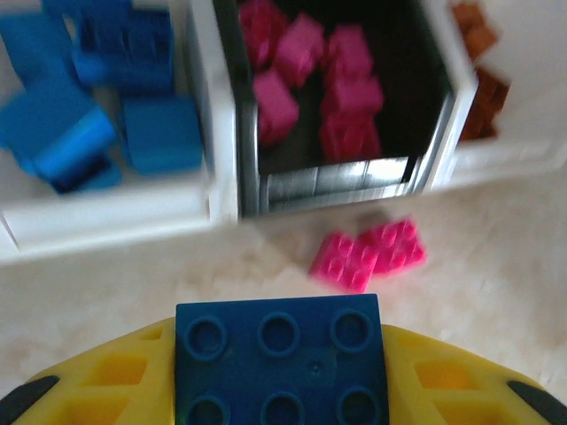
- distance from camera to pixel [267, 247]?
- 22.1 cm
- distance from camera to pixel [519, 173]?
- 24.3 cm
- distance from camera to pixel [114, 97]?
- 19.9 cm
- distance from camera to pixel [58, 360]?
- 18.2 cm
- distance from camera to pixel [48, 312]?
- 18.6 cm
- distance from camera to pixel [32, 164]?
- 15.3 cm
